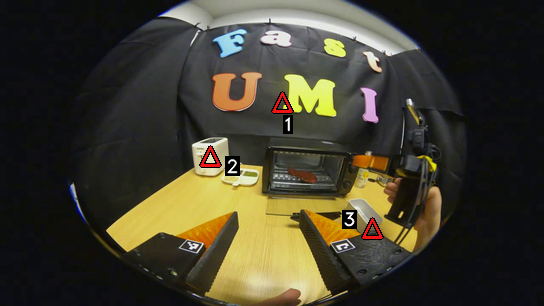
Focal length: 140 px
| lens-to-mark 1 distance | 708mm |
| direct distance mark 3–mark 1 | 757mm |
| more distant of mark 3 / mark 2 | mark 2 |
